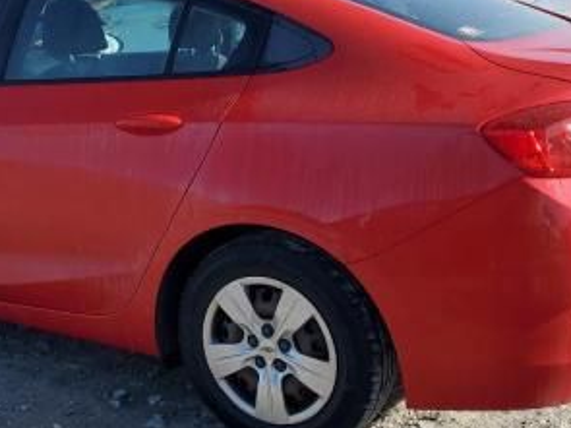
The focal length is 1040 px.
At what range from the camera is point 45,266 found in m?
3.73

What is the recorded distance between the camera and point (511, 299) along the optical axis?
9.57 feet

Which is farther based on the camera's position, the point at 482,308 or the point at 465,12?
the point at 465,12

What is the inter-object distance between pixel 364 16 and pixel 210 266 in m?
0.92

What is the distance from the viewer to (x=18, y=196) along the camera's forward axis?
3712 mm

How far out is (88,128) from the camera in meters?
3.54

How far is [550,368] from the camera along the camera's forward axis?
9.75ft

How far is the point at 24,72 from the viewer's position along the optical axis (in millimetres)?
3794

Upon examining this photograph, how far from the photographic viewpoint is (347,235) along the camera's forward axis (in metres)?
3.06

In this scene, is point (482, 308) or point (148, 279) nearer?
point (482, 308)

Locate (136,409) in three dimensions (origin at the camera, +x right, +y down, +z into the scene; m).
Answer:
(-0.53, 0.70, 3.70)

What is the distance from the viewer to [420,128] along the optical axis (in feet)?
9.79

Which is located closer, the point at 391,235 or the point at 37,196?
the point at 391,235

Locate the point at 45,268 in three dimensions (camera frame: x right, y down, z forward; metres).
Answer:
(-0.87, 0.20, 3.73)

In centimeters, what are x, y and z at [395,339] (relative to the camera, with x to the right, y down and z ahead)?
(32, 37, 310)

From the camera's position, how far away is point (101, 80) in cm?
358

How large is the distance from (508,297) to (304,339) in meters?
0.66

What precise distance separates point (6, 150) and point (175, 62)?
0.75 meters

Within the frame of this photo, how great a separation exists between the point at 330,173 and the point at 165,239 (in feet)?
2.10

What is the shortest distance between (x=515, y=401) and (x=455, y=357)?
0.21 meters

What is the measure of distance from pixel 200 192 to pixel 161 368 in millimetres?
1030
